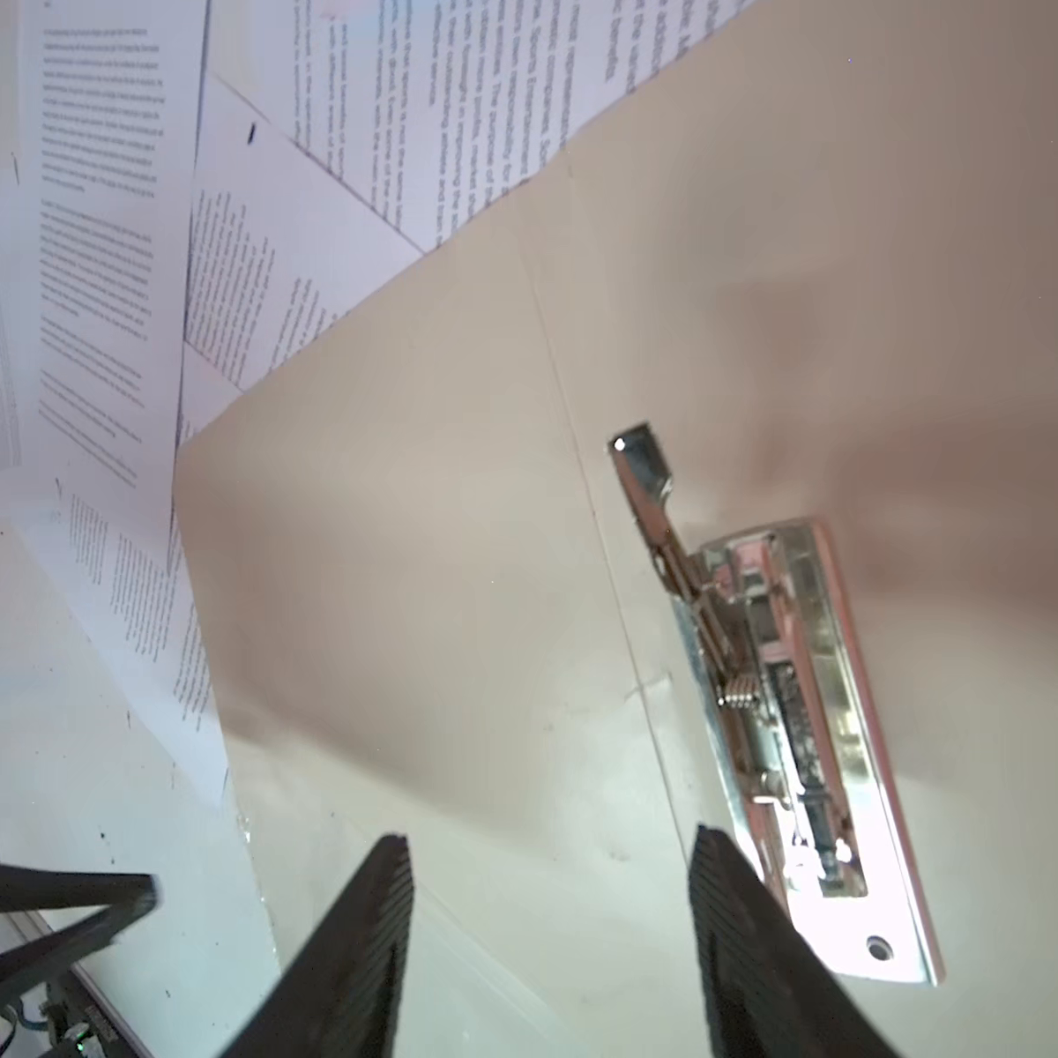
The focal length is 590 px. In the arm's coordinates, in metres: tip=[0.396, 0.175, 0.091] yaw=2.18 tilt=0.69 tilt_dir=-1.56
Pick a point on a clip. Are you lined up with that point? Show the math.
Clip: at (784, 725)
Where the gripper would land if lowered straight down: (706, 701)
Gap right in the picture ≈ 0.020 m
Gap up in the picture ≈ -0.002 m
Picture right, in the arm's axes = (cos(yaw), sin(yaw)) = (cos(2.18), sin(2.18)) = (-0.572, 0.820)
Picture up, in the arm's axes = (-sin(yaw), cos(yaw)) = (-0.820, -0.572)
Move = gap right × picture right + gap up × picture up = 0.020 × (-0.572, 0.820) + (-0.002) × (-0.820, -0.572) = (-0.010, 0.018) m
New position = tip + move = (0.396, 0.175) + (-0.010, 0.018) = (0.386, 0.193) m
Length of the move = √((-0.010)² + 0.018²) = 0.021 m
Lined up (within 0.02 m)? 0.021 ≥ 0.02, so no
